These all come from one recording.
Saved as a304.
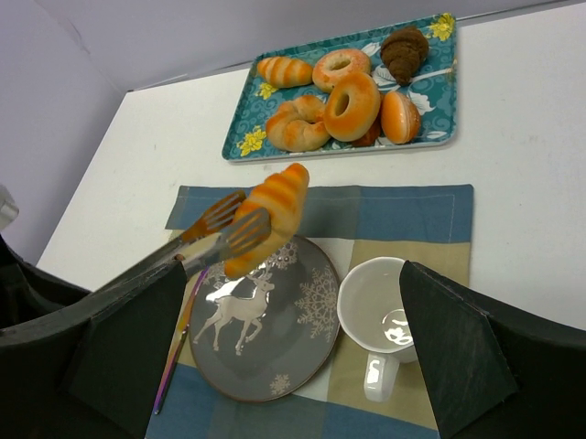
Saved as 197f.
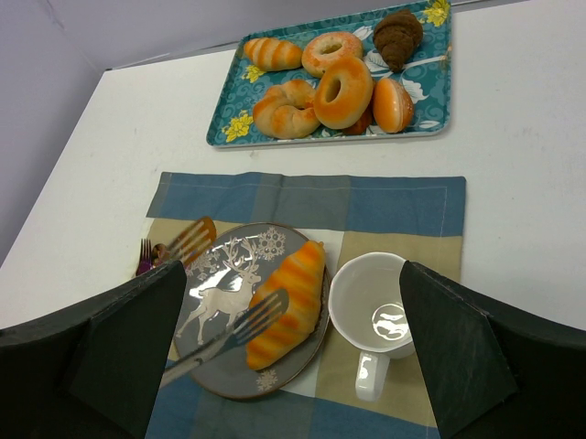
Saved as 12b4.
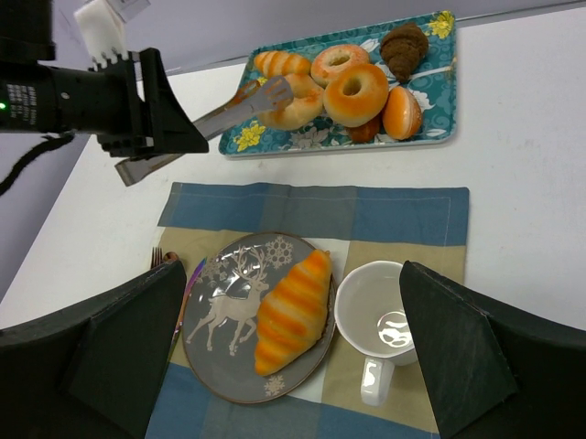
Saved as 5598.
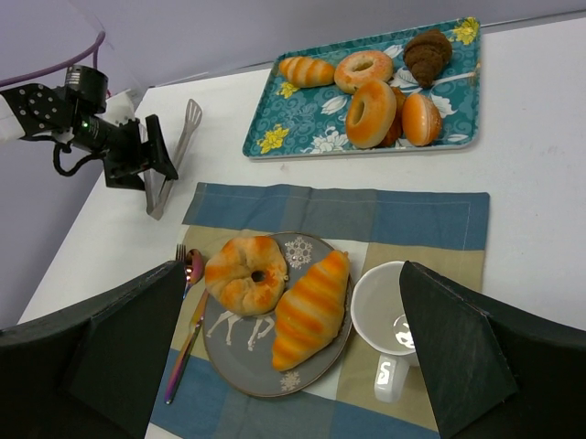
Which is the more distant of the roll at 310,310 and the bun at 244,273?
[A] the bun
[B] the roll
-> A
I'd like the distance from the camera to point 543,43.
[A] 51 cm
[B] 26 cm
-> A
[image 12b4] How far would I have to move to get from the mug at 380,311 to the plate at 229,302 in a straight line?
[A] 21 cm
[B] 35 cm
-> A
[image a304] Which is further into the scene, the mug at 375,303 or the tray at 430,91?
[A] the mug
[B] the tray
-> B
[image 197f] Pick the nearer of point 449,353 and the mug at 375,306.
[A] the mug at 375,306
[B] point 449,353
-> B
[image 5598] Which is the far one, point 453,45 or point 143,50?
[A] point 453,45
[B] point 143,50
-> B
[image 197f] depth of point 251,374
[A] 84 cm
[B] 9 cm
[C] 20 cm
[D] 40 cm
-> D
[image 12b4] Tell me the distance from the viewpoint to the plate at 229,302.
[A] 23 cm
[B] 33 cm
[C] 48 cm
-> C
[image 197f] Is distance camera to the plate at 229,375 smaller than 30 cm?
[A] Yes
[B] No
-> B
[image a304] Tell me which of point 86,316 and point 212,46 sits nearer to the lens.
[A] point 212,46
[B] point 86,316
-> B
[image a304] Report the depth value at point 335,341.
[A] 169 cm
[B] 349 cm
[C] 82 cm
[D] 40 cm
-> D
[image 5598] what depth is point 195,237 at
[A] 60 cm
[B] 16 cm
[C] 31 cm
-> A
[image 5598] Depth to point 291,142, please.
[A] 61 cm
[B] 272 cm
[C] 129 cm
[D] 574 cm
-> A
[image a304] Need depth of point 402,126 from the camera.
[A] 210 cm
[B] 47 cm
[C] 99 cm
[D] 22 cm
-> B
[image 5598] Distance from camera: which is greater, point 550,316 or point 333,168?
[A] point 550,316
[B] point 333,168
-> B
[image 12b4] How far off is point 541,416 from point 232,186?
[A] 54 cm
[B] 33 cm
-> A
